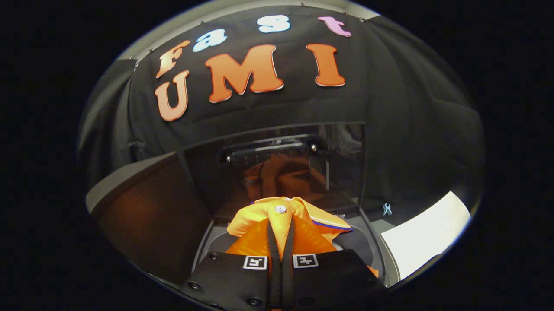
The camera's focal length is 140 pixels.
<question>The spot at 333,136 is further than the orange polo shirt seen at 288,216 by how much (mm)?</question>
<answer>roughly 139mm</answer>
